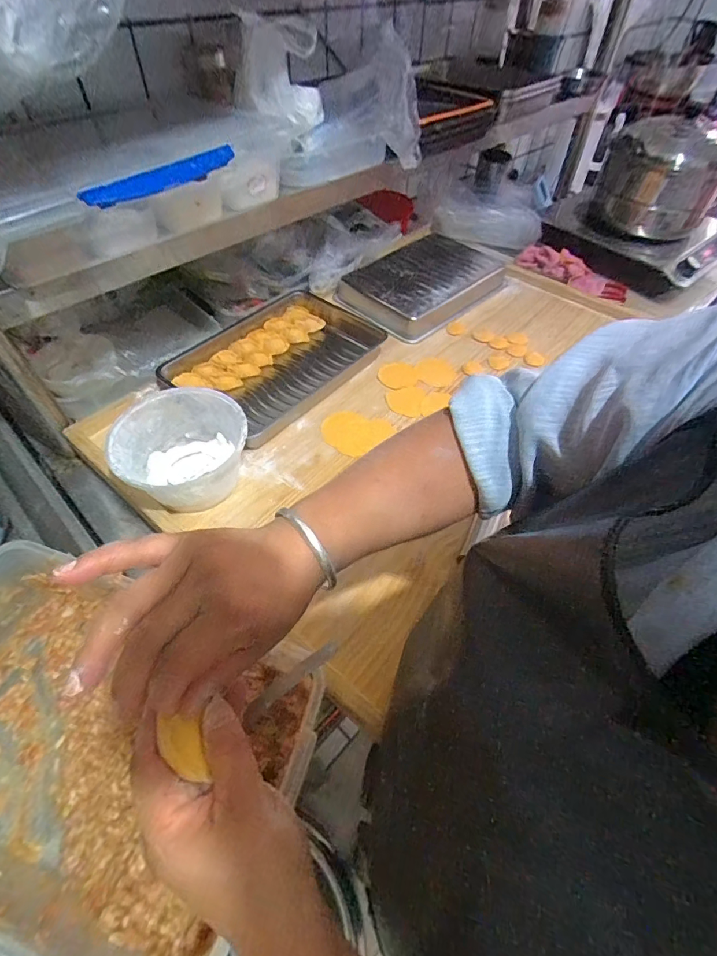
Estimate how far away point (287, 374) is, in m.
0.716
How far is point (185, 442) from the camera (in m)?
0.517
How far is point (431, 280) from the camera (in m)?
0.868
